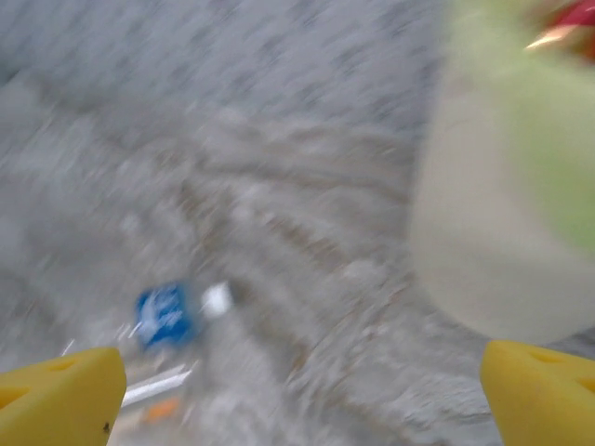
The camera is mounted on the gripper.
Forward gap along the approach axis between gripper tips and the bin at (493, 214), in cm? Approximately 14.7 centimeters.
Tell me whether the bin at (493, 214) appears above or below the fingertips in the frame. The bin at (493, 214) appears above the fingertips in the frame.
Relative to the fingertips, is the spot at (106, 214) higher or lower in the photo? In the photo, the spot at (106, 214) appears higher than the fingertips.
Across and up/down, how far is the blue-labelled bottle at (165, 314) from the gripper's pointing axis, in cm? You'd move 12.9 centimeters to the left and 15.8 centimeters down.
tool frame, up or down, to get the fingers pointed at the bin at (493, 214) In the gripper's frame, the vertical direction toward the bin at (493, 214) is down.
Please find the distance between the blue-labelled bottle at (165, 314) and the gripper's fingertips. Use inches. 11.6 inches in a straight line.
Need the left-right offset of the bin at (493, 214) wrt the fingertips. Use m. 0.127 meters to the right or so.
